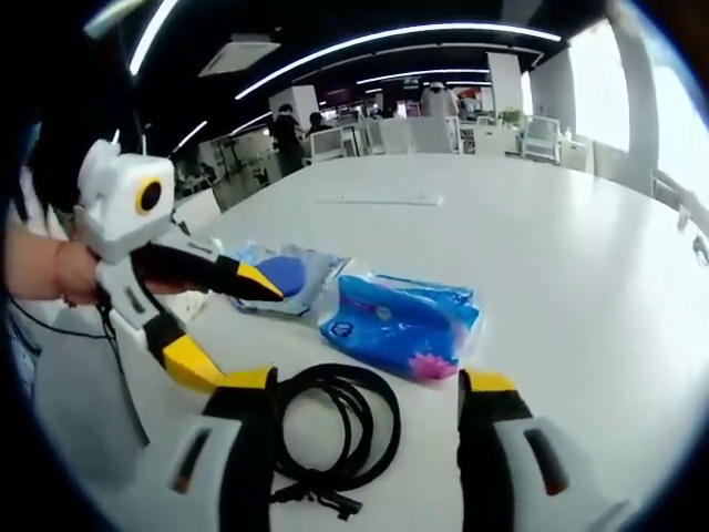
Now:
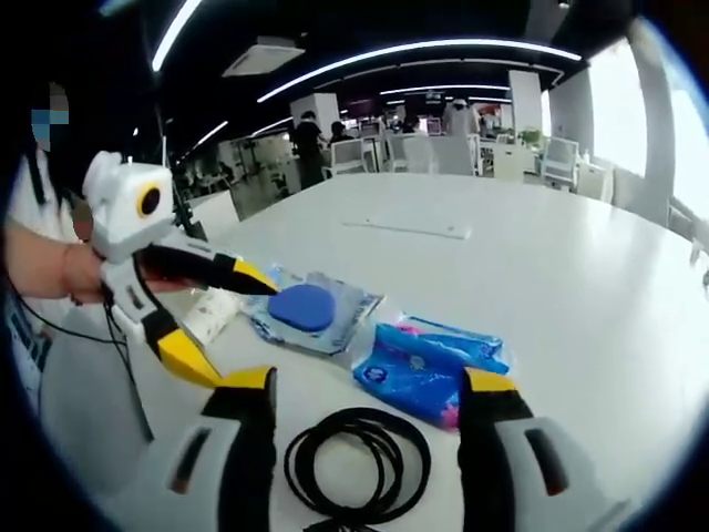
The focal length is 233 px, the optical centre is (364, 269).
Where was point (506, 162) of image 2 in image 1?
[487, 142]
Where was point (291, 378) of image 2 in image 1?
[263, 343]
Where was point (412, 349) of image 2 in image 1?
[378, 300]
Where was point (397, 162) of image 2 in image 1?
[376, 148]
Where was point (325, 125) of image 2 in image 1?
[303, 117]
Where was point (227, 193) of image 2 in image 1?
[209, 191]
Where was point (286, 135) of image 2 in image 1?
[266, 131]
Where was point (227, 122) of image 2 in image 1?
[206, 122]
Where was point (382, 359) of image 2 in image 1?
[349, 314]
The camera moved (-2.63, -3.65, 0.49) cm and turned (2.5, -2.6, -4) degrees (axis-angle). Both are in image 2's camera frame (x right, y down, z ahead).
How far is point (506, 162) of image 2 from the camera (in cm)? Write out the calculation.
Match in image 1: (487, 142)
Lens distortion: too large to triangulate
Depth by eye ≈ 225.1 cm
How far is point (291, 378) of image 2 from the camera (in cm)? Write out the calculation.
Match in image 1: (263, 343)
Lens distortion: too large to triangulate
Depth by eye ≈ 22.4 cm
